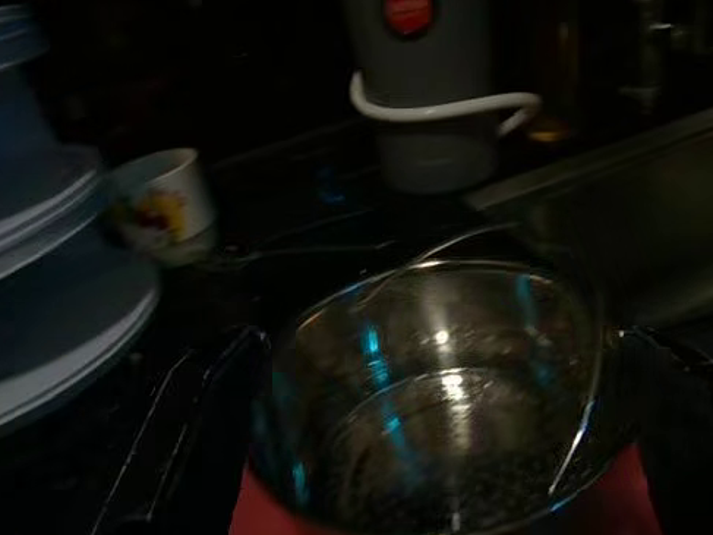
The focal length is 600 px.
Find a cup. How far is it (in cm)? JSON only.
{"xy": [163, 208], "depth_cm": 48.9}
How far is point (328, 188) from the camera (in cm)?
59.3
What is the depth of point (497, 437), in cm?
26.4
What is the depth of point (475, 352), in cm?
28.2
